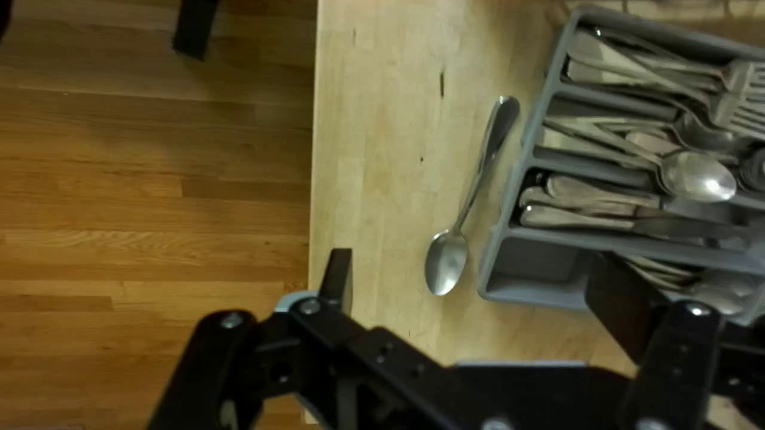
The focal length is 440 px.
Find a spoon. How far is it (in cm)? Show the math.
Pixel: (470, 200)
Edges: (433, 294), (503, 96)
Size in the image = √((503 - 433)² + (294 - 96)²) = 210 px
Actual size ≈ 19.4 cm
Distance = focal length × actual size / size in the image = 440 × 19.4 / 210 = 40.6 cm
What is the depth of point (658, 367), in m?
0.09
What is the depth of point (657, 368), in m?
0.09
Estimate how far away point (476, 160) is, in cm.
39.8
